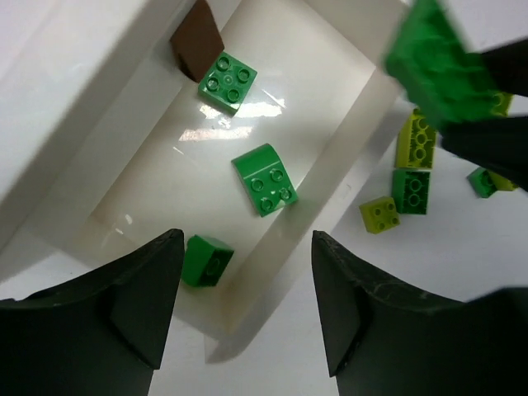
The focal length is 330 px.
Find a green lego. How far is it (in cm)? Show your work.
Pixel: (261, 169)
Edges: (251, 151), (279, 207)
Apparent span = sqrt((279 - 251)^2 + (207 - 151)^2) = 63 px
Real span ≈ 4.7 cm
Depth = focal length * real span / apparent span = 330 * 4.7 / 63 = 24.6 cm
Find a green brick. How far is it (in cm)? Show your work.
Pixel: (378, 212)
Edges: (363, 220), (395, 210)
Apparent span = sqrt((395 - 363)^2 + (220 - 210)^2) = 34 px
Real span ≈ 3.5 cm
Depth = focal length * real span / apparent span = 330 * 3.5 / 34 = 34.0 cm
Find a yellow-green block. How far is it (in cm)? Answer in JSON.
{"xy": [417, 138], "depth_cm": 35.2}
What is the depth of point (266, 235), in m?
0.255
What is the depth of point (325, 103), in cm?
26.0
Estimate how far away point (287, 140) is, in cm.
25.7
